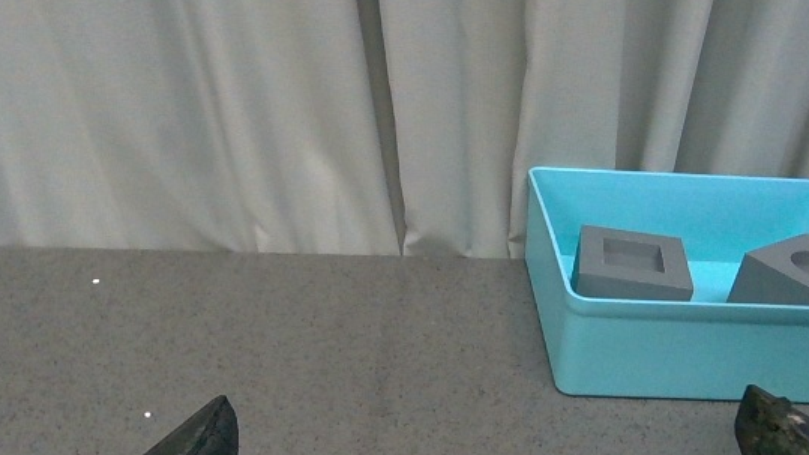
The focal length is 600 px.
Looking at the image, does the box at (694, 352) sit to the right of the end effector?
yes
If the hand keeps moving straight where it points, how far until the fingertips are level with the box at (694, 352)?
11.6 inches
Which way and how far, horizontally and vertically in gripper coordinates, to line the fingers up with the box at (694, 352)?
right by 7.8 inches, down by 7.6 inches
